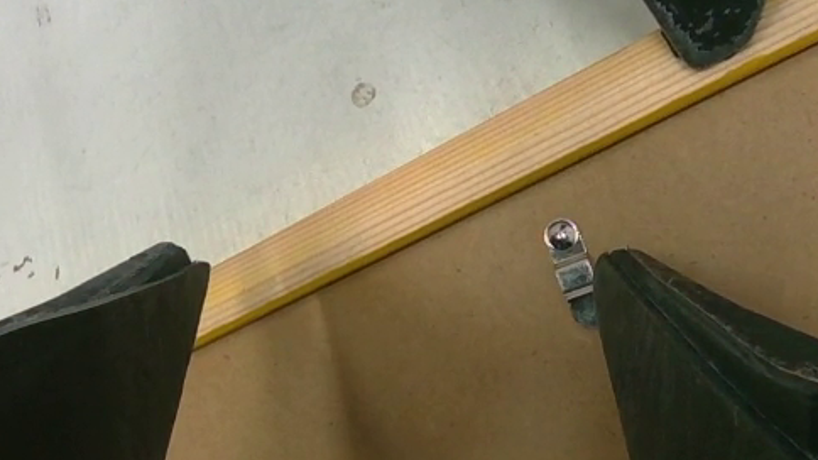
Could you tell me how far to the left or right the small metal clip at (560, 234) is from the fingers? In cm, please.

For the small metal clip at (560, 234): 3.7 cm to the right.

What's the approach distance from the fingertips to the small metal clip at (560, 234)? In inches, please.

The small metal clip at (560, 234) is 0.6 in ahead.

